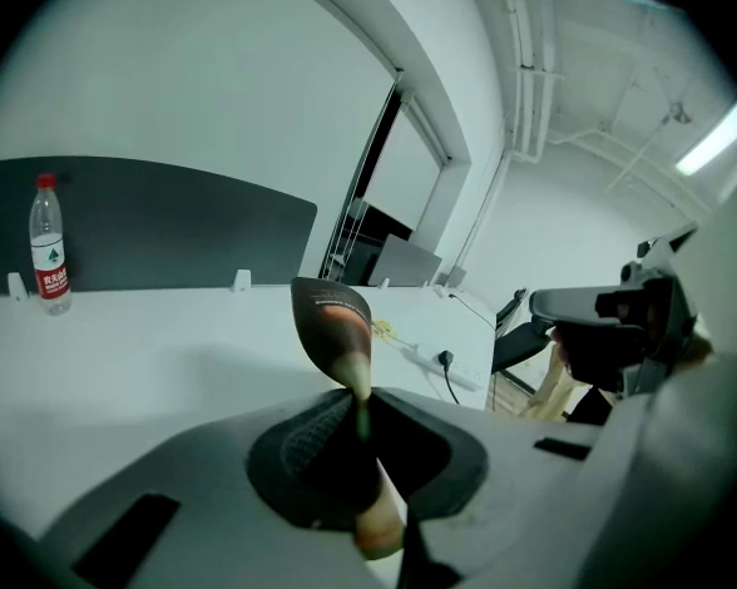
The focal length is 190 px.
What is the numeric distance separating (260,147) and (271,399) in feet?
2.02

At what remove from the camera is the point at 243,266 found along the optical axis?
1.261 feet

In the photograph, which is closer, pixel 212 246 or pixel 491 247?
pixel 212 246

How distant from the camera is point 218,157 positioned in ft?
1.10

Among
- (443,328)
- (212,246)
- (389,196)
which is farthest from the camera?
(389,196)

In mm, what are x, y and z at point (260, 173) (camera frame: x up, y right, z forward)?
(356, -314, 443)

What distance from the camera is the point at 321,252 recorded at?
785mm

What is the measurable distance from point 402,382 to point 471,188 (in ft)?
5.44

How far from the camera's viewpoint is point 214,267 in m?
0.34

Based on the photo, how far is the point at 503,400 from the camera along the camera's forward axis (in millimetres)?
1764

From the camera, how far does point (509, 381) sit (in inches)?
87.06

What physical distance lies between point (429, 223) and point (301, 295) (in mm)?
1418

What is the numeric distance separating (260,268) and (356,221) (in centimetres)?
62.8

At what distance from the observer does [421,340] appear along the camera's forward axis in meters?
0.57

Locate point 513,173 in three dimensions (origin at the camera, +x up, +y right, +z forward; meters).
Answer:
(1.573, 1.914, 1.871)

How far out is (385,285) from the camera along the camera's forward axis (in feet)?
2.91

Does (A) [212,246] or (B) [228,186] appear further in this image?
(A) [212,246]
